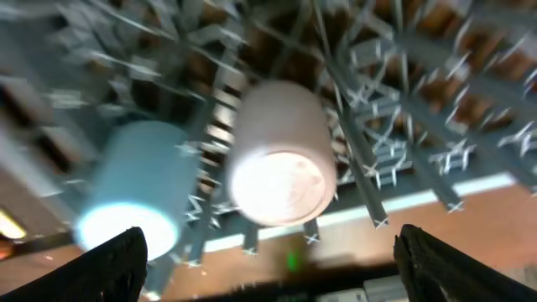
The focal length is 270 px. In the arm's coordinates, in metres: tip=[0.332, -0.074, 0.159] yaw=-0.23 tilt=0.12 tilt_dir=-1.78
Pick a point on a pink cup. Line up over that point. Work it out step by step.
Pink cup: pixel (277, 159)
Where the gripper would land: (266, 168)
Error right in the image ≈ 0.005 m
Error up in the image ≈ 0.005 m
Image right, in the arm's axes = (cos(yaw), sin(yaw)) = (cos(-0.23), sin(-0.23)) = (0.974, -0.228)
Image up, in the arm's axes = (-sin(yaw), cos(yaw)) = (0.228, 0.974)
Move = error right × image right + error up × image up = 0.005 × (0.974, -0.228) + 0.005 × (0.228, 0.974) = (0.006, 0.004) m
New position = tip + move = (0.332, -0.074) + (0.006, 0.004) = (0.338, -0.070) m
Distance to move = √(0.006² + 0.004²) = 0.007 m
Lined up before moving (within 0.02 m)? 0.007 < 0.02, so yes
